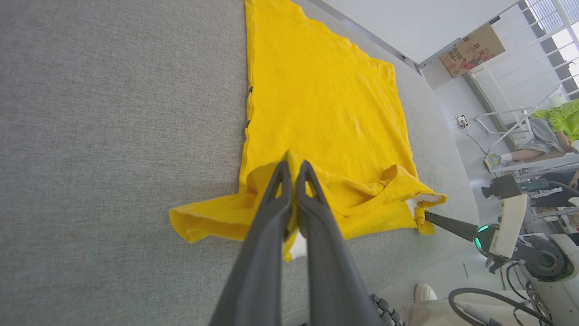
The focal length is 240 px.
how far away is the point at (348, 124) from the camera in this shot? ~12.7 in.
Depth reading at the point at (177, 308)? ~6.5 in.
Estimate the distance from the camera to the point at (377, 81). ~16.9 in.
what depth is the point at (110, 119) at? ~6.5 in.
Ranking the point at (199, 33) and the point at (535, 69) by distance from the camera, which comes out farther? The point at (535, 69).
